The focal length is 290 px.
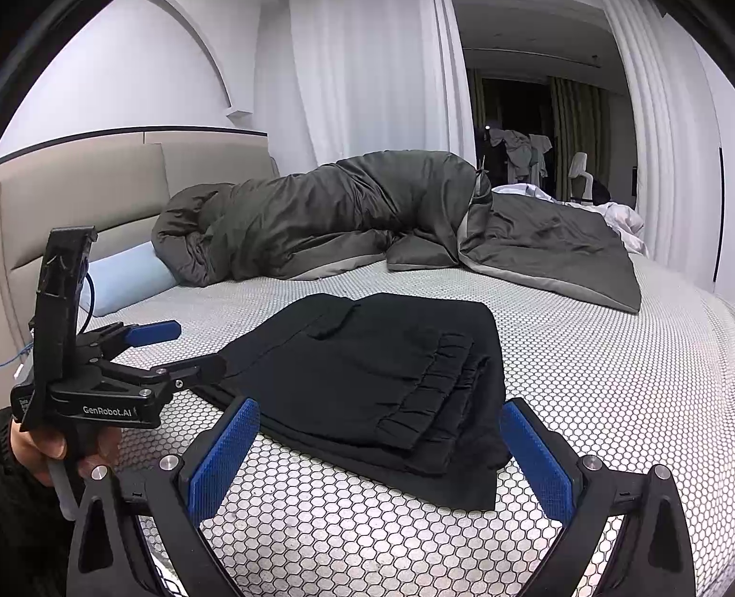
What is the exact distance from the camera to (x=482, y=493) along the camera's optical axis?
0.131 m

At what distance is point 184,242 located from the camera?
0.734 m

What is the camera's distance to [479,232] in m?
0.678

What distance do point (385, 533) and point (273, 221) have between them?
2.282 ft

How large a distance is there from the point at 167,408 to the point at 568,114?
3.951m

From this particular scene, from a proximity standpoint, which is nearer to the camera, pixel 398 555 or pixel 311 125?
pixel 398 555

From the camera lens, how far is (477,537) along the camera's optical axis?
106 millimetres

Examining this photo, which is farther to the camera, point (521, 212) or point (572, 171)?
point (572, 171)

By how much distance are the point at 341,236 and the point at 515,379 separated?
1.960ft

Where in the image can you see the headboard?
(82, 191)

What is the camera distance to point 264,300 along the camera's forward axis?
0.560 metres

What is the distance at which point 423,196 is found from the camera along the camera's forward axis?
0.724 meters

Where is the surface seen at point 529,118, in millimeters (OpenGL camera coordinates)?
(1909, 2200, -2568)

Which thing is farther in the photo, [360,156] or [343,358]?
[360,156]

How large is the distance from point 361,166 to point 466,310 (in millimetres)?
628

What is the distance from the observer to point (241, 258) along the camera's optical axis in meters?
0.696

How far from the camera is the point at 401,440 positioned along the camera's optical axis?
0.562 feet

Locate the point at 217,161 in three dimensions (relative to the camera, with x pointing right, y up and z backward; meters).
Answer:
(-0.796, 0.733, -1.254)
